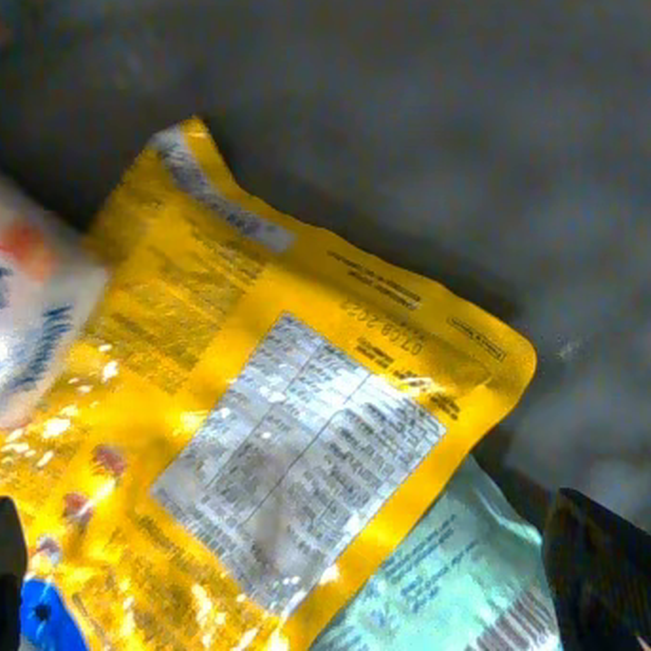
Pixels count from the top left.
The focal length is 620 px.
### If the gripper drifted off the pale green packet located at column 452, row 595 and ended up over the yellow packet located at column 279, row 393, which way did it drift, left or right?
left

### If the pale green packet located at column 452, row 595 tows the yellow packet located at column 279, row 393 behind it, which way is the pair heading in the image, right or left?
right

